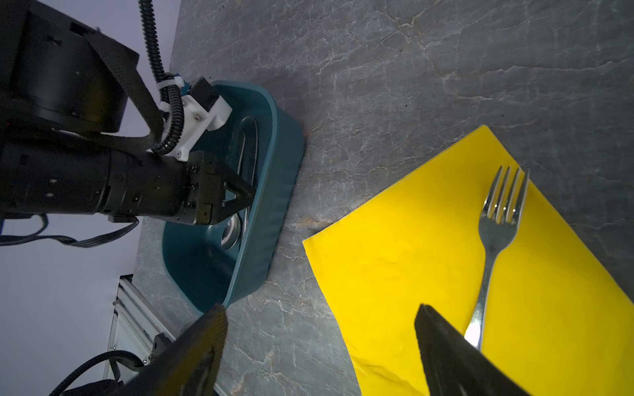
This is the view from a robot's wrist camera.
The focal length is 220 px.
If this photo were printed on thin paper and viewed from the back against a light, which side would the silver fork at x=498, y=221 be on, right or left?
Left

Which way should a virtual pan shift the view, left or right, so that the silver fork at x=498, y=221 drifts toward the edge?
Left

